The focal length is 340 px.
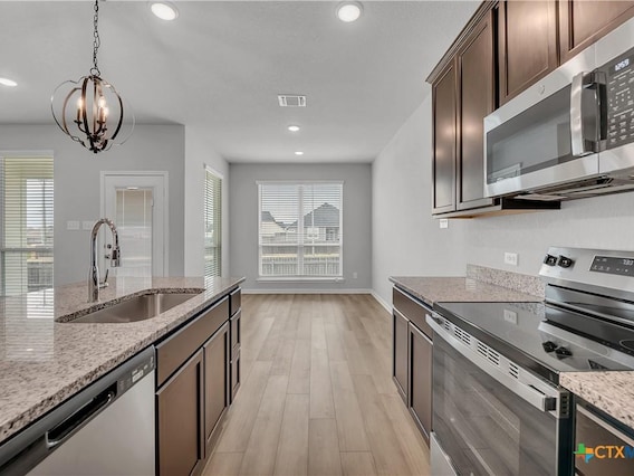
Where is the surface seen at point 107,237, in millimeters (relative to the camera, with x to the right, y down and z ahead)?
(-2826, -9, 4564)

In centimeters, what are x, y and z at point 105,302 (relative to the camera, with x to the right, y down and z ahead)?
(-107, 32, 171)

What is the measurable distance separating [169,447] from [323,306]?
458 cm

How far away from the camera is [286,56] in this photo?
9.02ft

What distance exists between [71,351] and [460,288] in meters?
1.99

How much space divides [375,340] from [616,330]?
2.93 m

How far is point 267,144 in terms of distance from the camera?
5.53 metres

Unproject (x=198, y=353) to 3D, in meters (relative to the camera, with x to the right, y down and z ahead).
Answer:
(-0.57, 0.55, 1.63)

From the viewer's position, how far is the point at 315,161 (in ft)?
22.5

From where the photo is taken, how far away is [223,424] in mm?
2258

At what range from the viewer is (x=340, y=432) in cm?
218

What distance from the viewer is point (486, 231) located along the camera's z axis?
8.40ft

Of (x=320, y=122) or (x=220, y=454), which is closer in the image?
(x=220, y=454)

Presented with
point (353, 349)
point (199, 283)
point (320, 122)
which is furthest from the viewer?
point (320, 122)

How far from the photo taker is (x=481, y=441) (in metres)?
1.24

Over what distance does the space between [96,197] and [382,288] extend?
4619mm

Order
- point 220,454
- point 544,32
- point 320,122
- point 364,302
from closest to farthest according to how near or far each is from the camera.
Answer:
point 544,32
point 220,454
point 320,122
point 364,302

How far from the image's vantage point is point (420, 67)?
2928 millimetres

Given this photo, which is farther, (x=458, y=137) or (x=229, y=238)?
(x=229, y=238)

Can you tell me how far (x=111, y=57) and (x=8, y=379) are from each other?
113 inches

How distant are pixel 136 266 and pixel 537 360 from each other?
15.6ft

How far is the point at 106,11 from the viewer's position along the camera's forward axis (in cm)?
219

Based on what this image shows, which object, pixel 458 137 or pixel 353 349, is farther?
pixel 353 349
